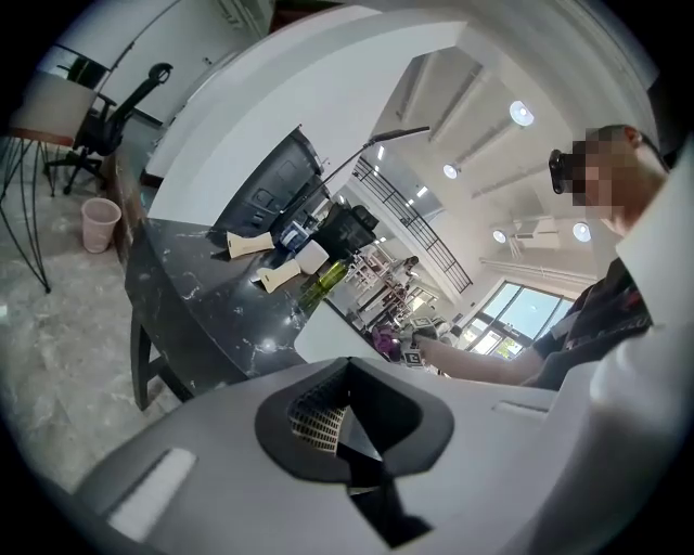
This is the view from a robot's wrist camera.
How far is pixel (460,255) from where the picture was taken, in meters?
around 5.332 m

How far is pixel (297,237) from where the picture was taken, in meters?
around 0.519 m

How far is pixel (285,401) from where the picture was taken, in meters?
around 0.057 m

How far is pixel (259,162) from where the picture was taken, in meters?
around 0.593 m

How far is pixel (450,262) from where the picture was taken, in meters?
around 5.371 m

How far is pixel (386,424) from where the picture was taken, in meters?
around 0.066 m

